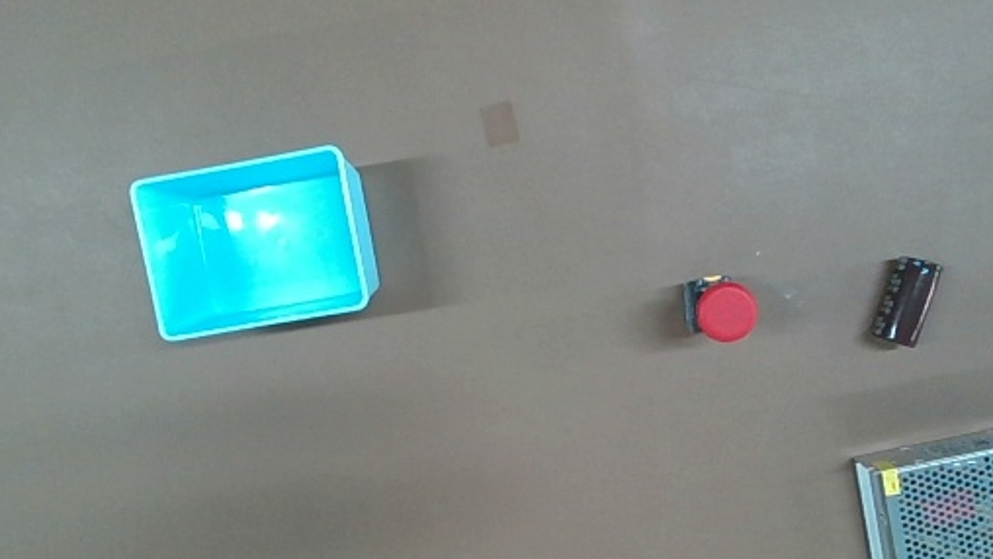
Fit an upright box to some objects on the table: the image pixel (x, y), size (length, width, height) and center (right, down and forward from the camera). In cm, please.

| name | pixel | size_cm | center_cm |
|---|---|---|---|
| blue plastic bin | [284, 237] | [15.2, 11.2, 6.7] | [-15.9, -2.5, 53.9] |

